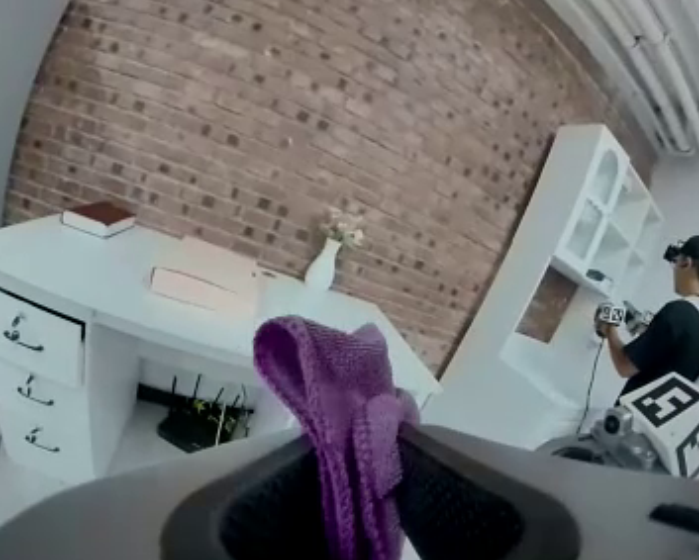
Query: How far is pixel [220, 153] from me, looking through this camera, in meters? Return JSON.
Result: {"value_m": 1.015}
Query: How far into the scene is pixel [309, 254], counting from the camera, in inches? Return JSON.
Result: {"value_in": 48.4}
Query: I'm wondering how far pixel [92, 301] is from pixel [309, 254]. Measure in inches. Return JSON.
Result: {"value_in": 32.5}
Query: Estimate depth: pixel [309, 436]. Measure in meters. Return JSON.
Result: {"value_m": 0.088}
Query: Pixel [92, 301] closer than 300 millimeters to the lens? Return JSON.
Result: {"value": false}
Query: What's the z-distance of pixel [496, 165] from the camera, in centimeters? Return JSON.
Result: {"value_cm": 133.6}
